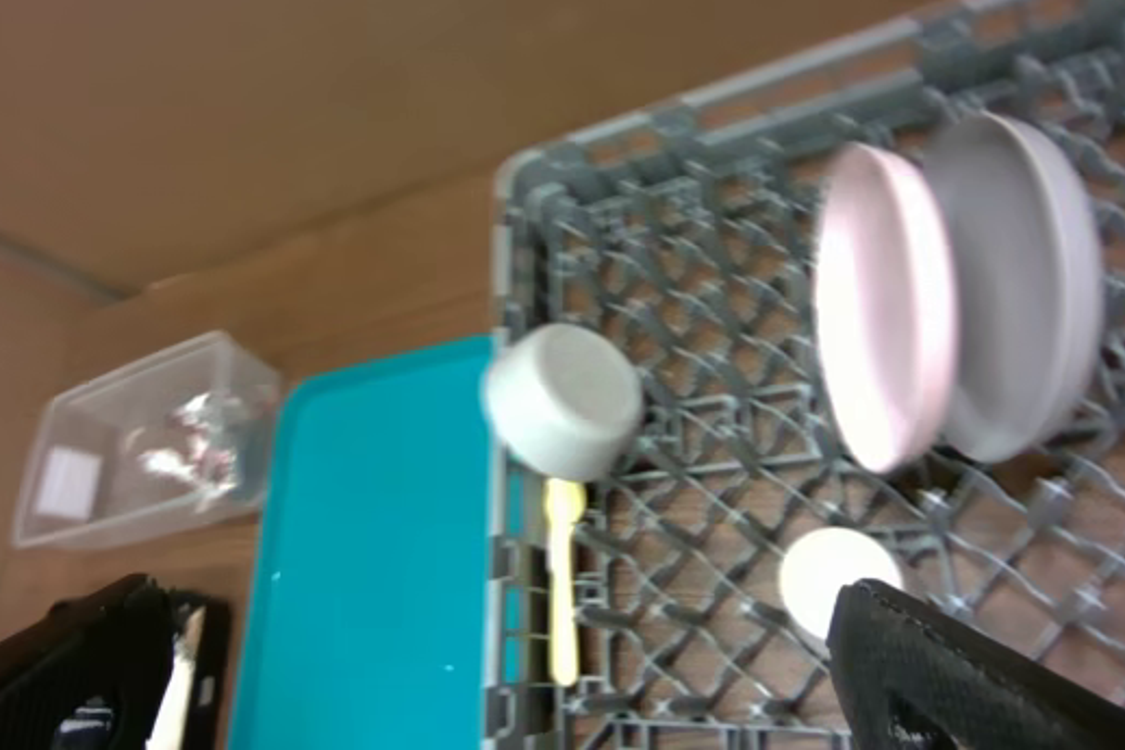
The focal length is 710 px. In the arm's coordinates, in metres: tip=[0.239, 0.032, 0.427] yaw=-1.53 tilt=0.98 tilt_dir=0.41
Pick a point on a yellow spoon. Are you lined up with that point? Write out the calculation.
Yellow spoon: at (565, 498)
Where the gripper would land, going straight down: (824, 680)
Offset right in the picture: about -0.153 m
Offset up in the picture: about 0.123 m
Picture right, in the arm's axes = (cos(yaw), sin(yaw)) = (cos(-1.53), sin(-1.53)) = (0.041, -0.999)
Picture up, in the arm's axes = (-sin(yaw), cos(yaw)) = (0.999, 0.041)
Move = offset right * picture right + offset up * picture up = -0.153 * (0.041, -0.999) + 0.123 * (0.999, 0.041) = (0.117, 0.158) m
New position = tip + move = (0.239, 0.032) + (0.117, 0.158) = (0.356, 0.190) m
Distance to move = sqrt(0.117^2 + 0.158^2) = 0.197 m
Lined up (within 0.02 m)? 0.197 >= 0.02, so no
